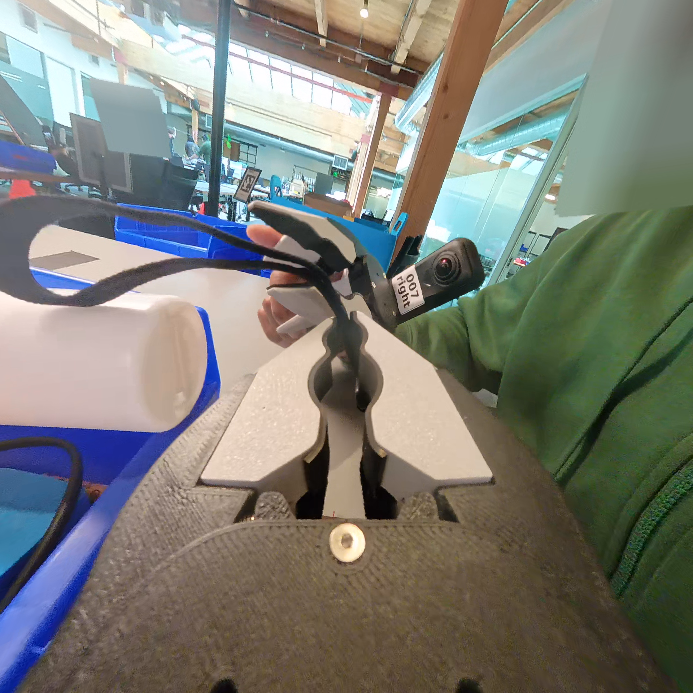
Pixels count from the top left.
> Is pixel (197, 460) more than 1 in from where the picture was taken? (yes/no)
Yes
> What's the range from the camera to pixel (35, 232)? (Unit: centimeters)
10.1 cm or so.
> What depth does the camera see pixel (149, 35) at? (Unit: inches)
Approximately 178.4 in.
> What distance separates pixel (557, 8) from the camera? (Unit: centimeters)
Roughly 273.1 cm.
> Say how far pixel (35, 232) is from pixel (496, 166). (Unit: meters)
My estimate is 4.768 m.
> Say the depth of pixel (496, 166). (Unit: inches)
The depth is 147.9 in.
